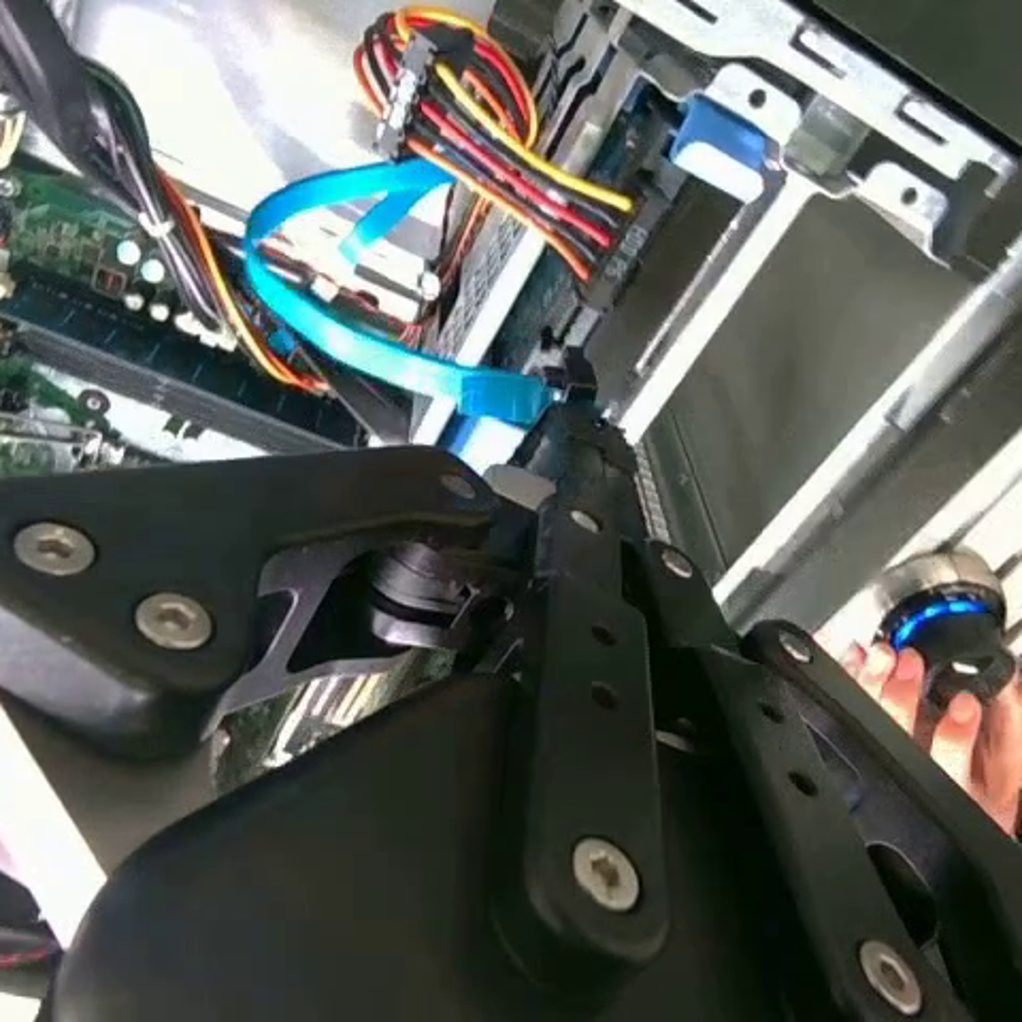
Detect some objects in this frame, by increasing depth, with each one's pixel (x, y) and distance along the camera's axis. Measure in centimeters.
multicolored wire bundle: [475, 118], 15.2 cm
multicolored wire bundle: [209, 292], 25.2 cm
green circuit board: [54, 224], 29.3 cm

